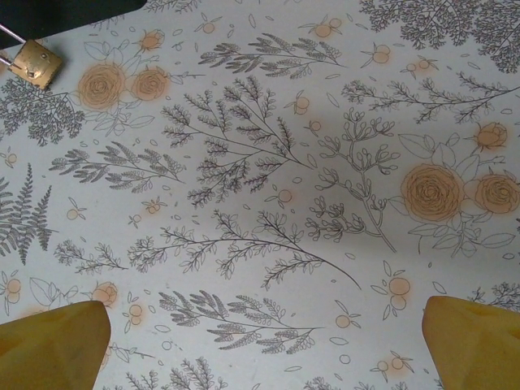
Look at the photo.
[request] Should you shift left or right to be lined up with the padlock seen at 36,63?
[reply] Left
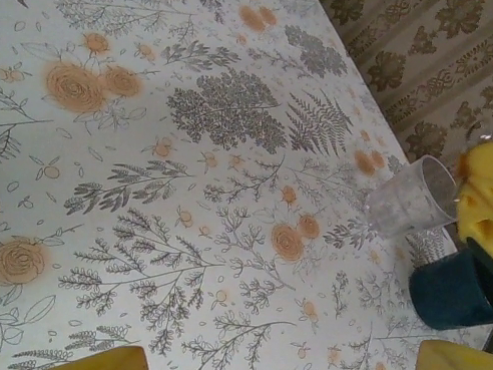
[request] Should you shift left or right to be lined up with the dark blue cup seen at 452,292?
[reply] Right
